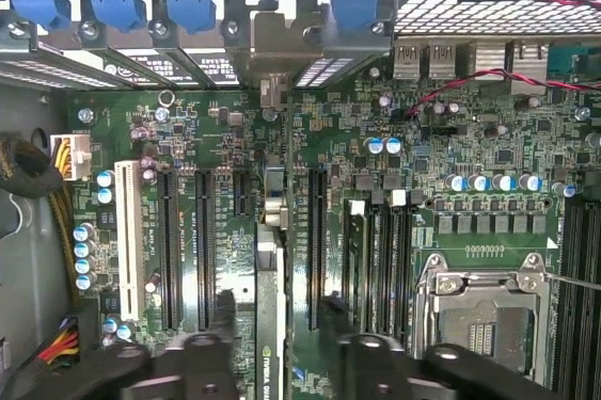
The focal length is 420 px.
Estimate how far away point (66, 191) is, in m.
0.225
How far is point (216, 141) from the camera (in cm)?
23.0
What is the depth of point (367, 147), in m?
0.224
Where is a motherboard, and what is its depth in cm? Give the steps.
Location: (422, 217)
Opposite edges: (78, 260), (562, 232)
Span in pixels = √((562 − 78)² + (260 − 232)²) = 485 px
Physical span ≈ 26.9 cm
Distance = focal length × physical span / span in pixels = 420 × 26.9 / 485 = 23.3 cm
